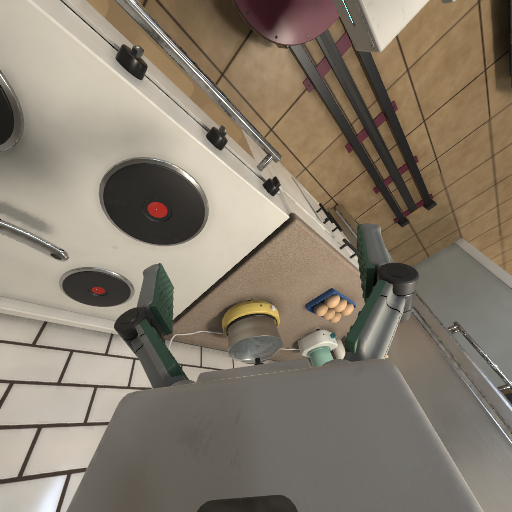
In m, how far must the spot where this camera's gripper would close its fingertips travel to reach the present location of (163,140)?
0.30

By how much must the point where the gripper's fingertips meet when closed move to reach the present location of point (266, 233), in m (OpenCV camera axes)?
(0.023, -0.056, 0.361)

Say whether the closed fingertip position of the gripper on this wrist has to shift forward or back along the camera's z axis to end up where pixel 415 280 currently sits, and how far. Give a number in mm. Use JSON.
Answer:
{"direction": "back", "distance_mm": 66}

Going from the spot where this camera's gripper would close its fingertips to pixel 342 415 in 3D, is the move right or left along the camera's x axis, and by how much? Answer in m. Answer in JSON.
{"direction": "right", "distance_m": 0.017}

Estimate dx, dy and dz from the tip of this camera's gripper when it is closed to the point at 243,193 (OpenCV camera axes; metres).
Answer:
(-0.027, -0.127, 0.276)

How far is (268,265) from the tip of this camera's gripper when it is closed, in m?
0.43

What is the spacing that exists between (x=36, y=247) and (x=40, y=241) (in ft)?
0.04

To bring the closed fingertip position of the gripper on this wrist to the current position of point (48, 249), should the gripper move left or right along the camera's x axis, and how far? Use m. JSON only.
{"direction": "left", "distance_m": 0.311}

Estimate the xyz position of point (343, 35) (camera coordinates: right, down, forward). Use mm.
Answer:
(391, -986, 968)

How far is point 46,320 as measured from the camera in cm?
55.8

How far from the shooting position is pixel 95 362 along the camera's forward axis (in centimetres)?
59.0

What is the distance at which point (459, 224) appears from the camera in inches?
80.77

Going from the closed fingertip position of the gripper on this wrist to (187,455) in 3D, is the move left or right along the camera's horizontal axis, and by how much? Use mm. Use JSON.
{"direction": "left", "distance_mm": 16}

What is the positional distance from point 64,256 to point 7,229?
7.1cm

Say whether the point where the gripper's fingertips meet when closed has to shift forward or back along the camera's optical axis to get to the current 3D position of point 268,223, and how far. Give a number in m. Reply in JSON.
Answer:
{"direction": "forward", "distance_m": 0.340}

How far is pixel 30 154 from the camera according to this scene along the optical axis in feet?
1.08

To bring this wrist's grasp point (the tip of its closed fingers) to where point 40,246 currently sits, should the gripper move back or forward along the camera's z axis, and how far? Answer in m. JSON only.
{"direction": "forward", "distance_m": 0.161}

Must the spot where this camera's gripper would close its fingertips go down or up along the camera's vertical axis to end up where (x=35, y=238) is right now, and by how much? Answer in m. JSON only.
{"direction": "up", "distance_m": 0.027}

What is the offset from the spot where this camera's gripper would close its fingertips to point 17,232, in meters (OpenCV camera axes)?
(-0.338, -0.035, 0.147)
